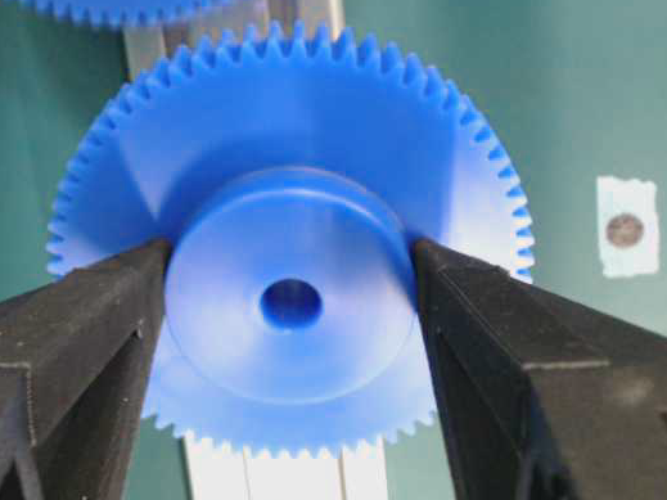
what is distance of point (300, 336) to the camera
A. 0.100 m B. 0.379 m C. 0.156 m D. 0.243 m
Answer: C
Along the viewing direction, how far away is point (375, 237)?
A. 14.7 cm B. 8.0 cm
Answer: A
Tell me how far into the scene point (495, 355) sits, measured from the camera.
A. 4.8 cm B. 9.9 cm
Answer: B
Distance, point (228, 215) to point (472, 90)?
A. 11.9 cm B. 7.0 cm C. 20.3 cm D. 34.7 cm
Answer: A
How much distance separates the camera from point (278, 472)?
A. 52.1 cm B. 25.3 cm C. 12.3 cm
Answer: B
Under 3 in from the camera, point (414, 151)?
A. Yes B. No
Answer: B
